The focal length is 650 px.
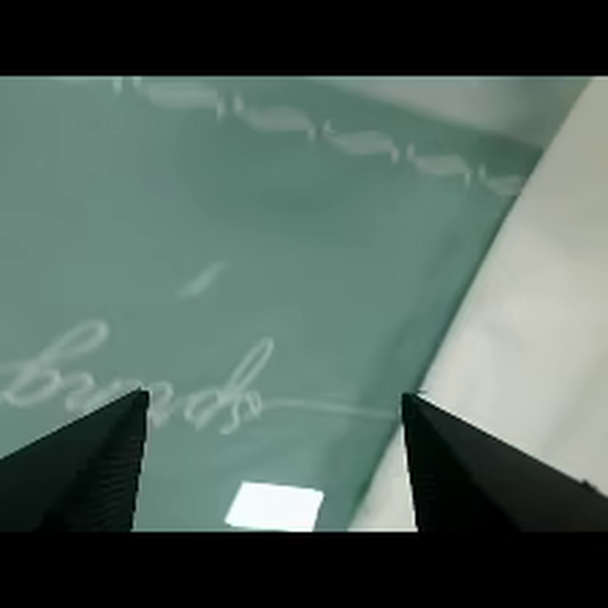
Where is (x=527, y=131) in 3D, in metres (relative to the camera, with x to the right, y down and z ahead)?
(0.098, -0.073, 0.260)

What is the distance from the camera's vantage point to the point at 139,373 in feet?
0.78

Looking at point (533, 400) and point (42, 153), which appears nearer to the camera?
point (42, 153)

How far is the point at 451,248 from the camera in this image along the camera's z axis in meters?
0.27

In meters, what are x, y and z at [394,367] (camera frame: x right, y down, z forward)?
(0.047, 0.022, 0.274)

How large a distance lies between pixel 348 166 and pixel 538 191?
0.283ft

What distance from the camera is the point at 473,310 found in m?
0.28

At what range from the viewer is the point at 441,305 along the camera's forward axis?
0.27m

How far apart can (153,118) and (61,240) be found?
0.167 feet

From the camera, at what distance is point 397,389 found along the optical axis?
0.28 meters

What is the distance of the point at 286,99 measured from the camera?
8.96 inches

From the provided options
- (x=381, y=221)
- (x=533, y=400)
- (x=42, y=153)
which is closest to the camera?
(x=42, y=153)

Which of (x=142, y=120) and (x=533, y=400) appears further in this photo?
(x=533, y=400)

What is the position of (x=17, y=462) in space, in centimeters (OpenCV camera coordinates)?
(-3.4, 1.9, 8.4)

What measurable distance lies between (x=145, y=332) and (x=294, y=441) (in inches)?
3.10

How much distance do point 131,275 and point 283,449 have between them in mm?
96

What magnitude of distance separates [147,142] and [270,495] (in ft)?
0.49

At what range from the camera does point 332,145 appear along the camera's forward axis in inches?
9.35

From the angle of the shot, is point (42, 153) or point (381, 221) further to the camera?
point (381, 221)

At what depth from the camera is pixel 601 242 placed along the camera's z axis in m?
0.29

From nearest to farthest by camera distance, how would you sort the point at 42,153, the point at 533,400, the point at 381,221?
1. the point at 42,153
2. the point at 381,221
3. the point at 533,400

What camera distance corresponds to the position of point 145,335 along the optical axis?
235mm

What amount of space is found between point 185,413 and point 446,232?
0.13 meters
